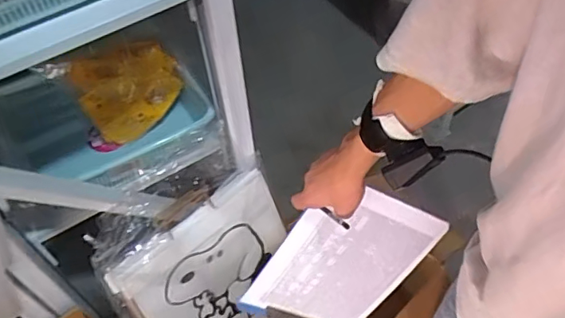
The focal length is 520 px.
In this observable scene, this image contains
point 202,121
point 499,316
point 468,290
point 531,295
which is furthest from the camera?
point 202,121

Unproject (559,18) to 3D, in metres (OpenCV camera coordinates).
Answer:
(0.157, -0.079, 0.288)

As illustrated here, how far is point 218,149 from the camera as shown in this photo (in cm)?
102.8

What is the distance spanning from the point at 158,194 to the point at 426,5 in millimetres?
766

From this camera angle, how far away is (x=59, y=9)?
2.197 ft

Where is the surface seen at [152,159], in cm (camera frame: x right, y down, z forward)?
(-24.5, 0.1, 98.5)

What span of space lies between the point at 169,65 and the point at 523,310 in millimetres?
813

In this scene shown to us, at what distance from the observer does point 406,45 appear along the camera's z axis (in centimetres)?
41.0

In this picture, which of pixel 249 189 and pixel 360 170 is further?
pixel 249 189

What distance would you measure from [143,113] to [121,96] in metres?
0.055

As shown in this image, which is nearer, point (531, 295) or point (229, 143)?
point (531, 295)

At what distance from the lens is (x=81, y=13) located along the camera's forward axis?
2.240ft

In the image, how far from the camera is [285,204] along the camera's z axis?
1766 mm

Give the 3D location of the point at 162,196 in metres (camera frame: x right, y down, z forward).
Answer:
(-0.237, 0.074, 1.038)

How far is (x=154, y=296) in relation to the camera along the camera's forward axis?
1.004 metres

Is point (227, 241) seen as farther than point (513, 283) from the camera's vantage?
Yes

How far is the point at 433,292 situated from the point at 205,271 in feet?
1.555

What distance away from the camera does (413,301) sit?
1.092 m

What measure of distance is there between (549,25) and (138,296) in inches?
34.00

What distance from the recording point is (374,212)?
74.7cm

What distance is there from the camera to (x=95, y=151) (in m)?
1.058

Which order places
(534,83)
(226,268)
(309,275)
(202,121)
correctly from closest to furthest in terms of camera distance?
(534,83) → (309,275) → (202,121) → (226,268)

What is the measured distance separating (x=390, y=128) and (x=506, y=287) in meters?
0.194
